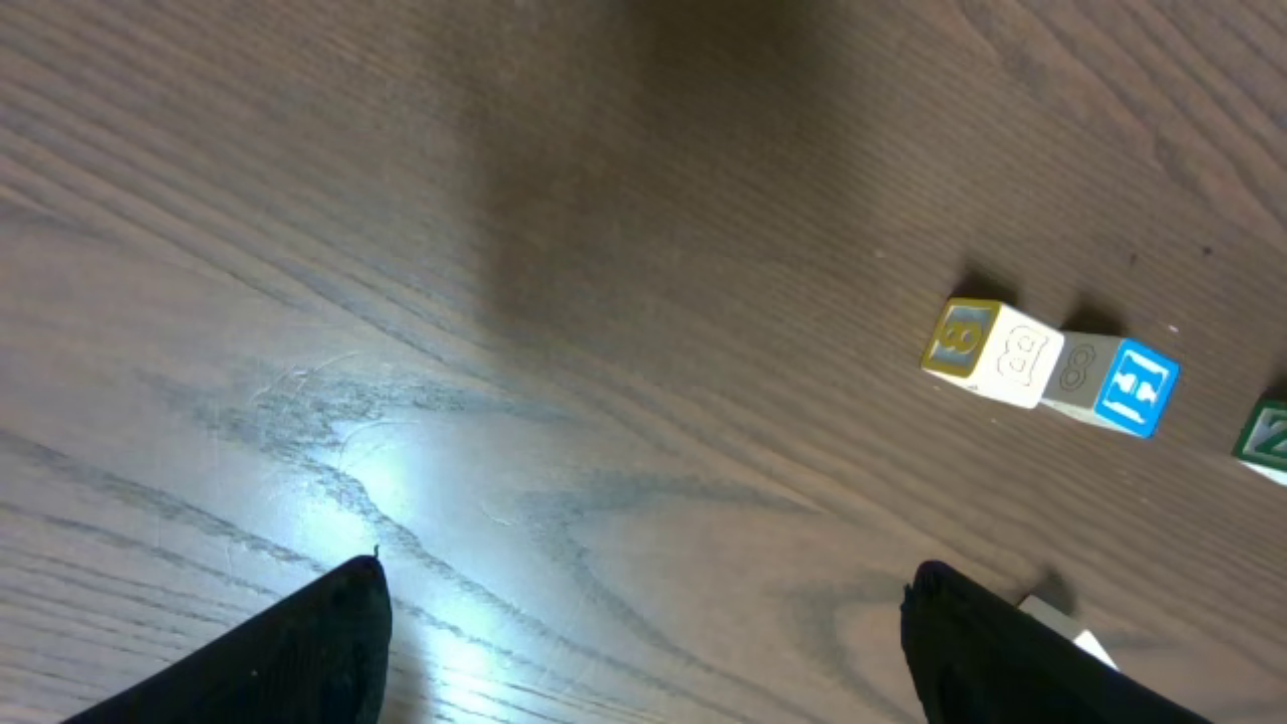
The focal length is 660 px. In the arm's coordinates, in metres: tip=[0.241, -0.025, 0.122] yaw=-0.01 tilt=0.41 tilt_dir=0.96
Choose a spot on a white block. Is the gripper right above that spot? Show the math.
White block: pixel (994, 348)
Spot straight below the gripper: (551, 415)
Error right in the image: about 0.149 m
Error up in the image: about 0.024 m
Image right, in the arm's axes = (cos(yaw), sin(yaw)) = (cos(-0.01), sin(-0.01)) = (1.000, -0.010)
Image up, in the arm's axes = (-sin(yaw), cos(yaw)) = (0.010, 1.000)
Move = error right * image right + error up * image up = 0.149 * (1.000, -0.010) + 0.024 * (0.010, 1.000) = (0.149, 0.023) m
New position = tip + move = (0.241, -0.025) + (0.149, 0.023) = (0.390, -0.002) m
Distance to move = sqrt(0.149^2 + 0.023^2) = 0.151 m
Lined up (within 0.02 m)? 0.151 >= 0.02, so no
